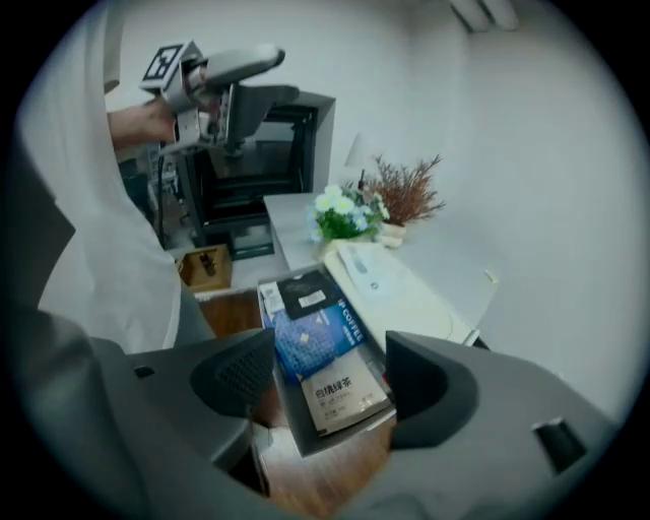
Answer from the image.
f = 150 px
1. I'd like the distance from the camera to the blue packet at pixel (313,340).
7.4 inches
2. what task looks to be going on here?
handling packets in an open drawer or tray with grippers
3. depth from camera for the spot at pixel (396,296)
8.4 inches
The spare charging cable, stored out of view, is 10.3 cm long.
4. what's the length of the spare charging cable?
10.3 cm
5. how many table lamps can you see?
just one
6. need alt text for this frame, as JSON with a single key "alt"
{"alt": "Fisheye view between two dark gripper jaws of a white table with flowers and a lamp, and a person in white at the left"}
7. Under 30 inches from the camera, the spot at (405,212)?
Yes
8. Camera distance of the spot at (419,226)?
25.7 inches
